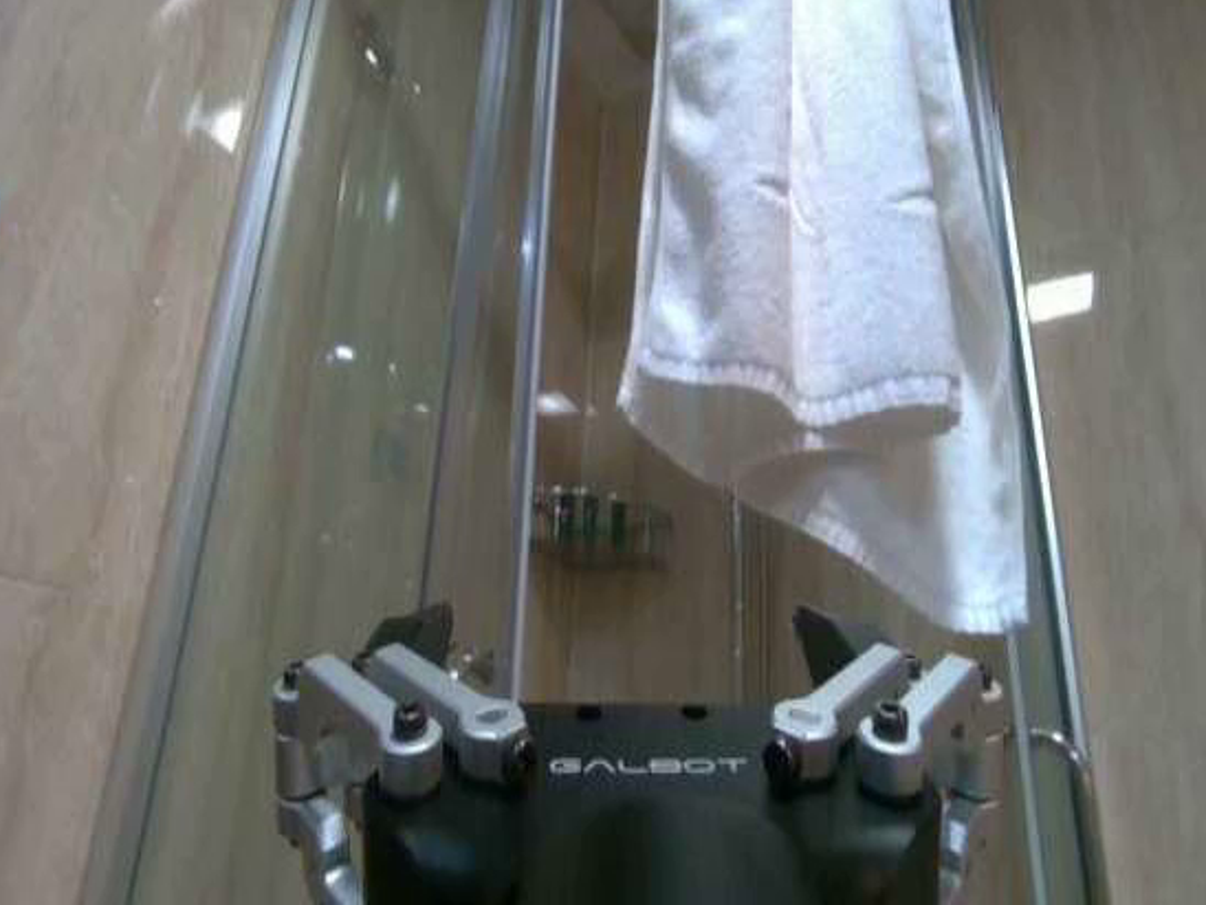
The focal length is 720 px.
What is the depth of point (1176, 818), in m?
0.914
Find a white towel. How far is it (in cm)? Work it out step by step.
Pixel: (817, 364)
Edge pixels: (639, 247), (991, 233)
Apparent size = sqrt((991 - 639)**2 + (247 - 233)**2) = 352 px
Physical size ~ 28.2 cm
Distance from the camera = focal length * physical size / apparent size = 720 * 28.2 / 352 = 57.7 cm
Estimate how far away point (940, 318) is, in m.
0.512
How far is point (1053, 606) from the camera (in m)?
0.724
